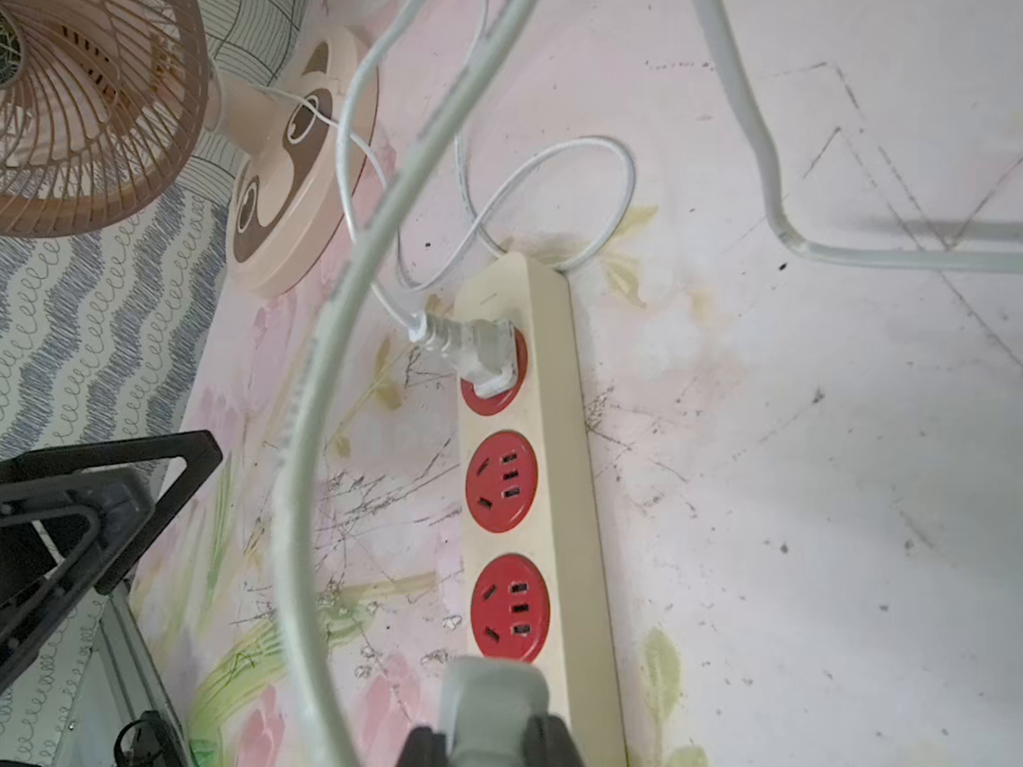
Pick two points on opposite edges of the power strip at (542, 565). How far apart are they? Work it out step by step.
Physical size: about 5.3 cm
Edge pixels: (464, 575), (601, 559)
Apparent size = sqrt((601 - 464)^2 + (575 - 559)^2) = 138 px
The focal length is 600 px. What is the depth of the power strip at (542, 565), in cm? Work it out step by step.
Distance = focal length * physical size / apparent size = 600 * 5.3 / 138 = 23.0 cm
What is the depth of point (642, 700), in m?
0.206
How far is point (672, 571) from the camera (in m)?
0.209
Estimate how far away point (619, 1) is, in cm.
29.1
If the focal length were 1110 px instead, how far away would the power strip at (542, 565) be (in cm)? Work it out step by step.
Distance = focal length * physical size / apparent size = 1110 * 5.3 / 138 = 42.6 cm
